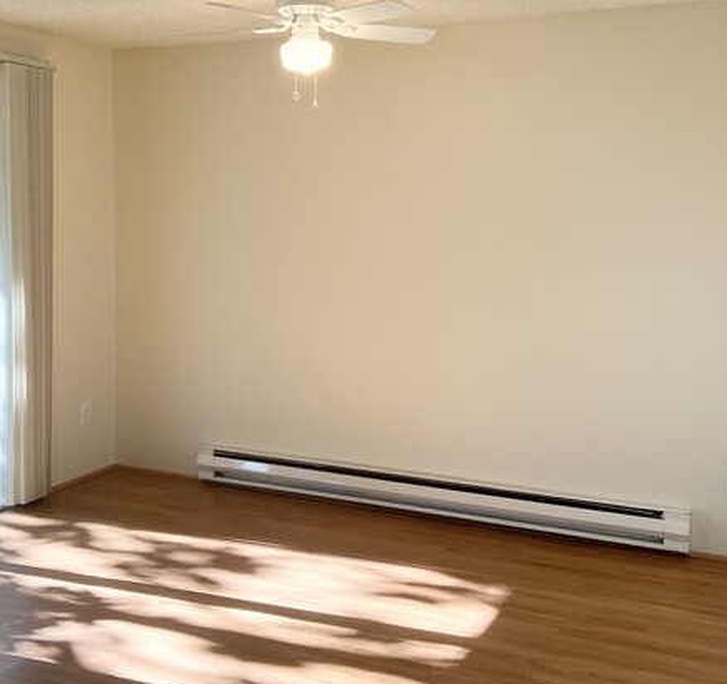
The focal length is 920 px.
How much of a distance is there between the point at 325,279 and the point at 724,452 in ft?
6.92

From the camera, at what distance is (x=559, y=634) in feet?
11.0

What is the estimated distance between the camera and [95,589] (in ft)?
12.4

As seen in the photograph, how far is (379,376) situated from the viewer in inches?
186

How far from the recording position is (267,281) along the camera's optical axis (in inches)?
195

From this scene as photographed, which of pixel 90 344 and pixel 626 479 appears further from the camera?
pixel 90 344

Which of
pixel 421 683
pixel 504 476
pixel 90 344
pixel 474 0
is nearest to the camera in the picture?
pixel 421 683

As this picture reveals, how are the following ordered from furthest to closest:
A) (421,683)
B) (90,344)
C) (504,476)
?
(90,344), (504,476), (421,683)

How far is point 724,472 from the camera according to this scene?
13.1 ft

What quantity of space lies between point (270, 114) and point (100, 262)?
1332 mm

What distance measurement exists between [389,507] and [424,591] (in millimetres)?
981

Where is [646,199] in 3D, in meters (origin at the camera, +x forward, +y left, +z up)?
(3.97, -1.25, 0.63)

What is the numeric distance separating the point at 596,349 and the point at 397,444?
1.15 meters

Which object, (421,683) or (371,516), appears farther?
(371,516)

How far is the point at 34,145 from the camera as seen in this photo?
182 inches

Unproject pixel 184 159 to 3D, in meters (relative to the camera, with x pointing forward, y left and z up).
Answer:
(5.09, 0.98, 1.00)

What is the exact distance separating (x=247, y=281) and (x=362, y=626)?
218cm

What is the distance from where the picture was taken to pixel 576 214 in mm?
4127

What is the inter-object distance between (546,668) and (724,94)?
2.41 m

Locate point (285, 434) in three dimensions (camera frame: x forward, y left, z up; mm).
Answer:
(5028, 413, -494)

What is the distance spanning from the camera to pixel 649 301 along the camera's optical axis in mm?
4023

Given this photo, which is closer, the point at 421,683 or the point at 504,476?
the point at 421,683

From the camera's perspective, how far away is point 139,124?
5191mm
